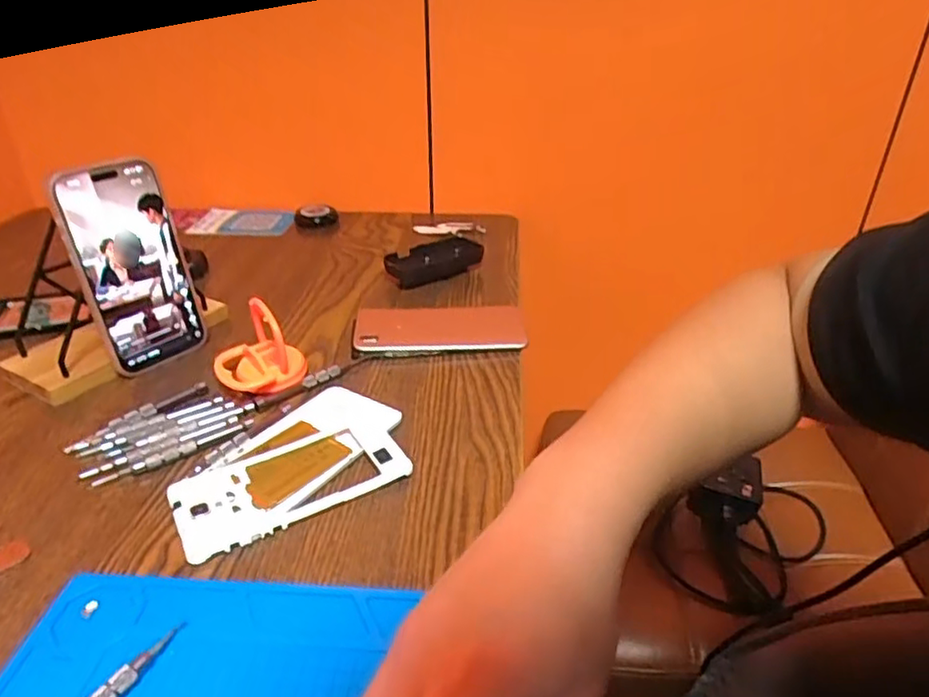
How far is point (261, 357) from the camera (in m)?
0.46
